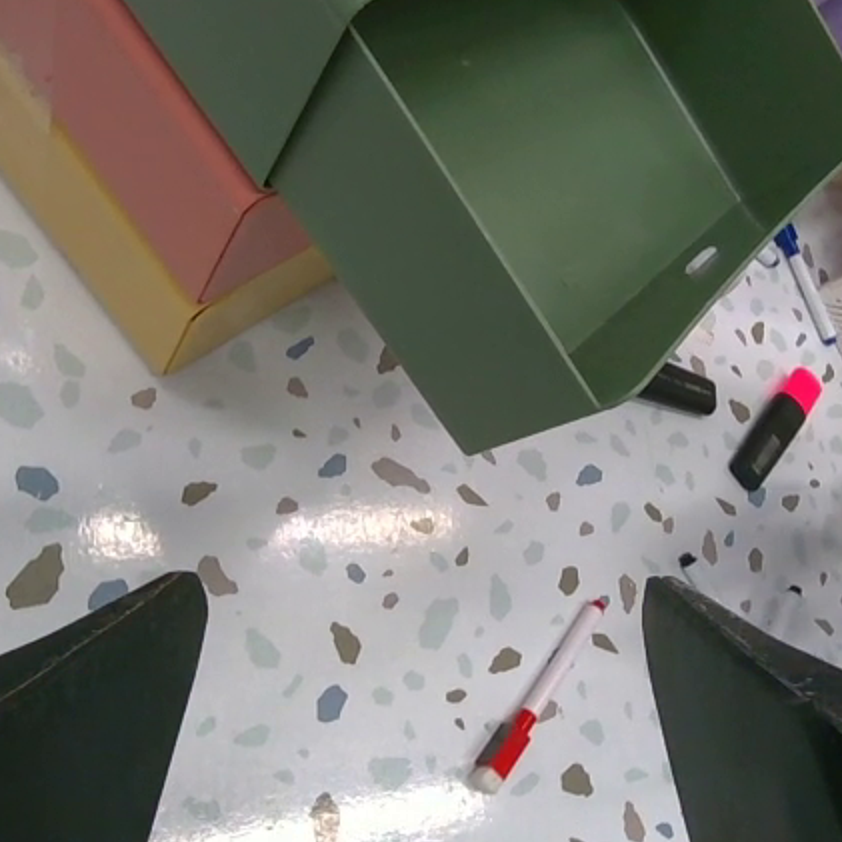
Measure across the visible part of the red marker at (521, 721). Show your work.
True size: about 11.5 cm
Endpoints: (477, 789), (603, 600)
Size in pixels = sqrt((603 - 477)^2 + (789 - 600)^2) = 227 px
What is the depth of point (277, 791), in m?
0.310
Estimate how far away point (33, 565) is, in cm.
28.7
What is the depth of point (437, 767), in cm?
34.6
